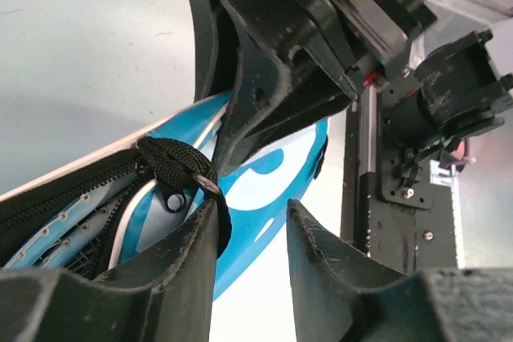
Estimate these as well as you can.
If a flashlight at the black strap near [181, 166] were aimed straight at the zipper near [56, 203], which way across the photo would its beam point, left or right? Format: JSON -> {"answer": "left"}
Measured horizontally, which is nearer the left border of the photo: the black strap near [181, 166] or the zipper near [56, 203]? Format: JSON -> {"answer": "the zipper"}
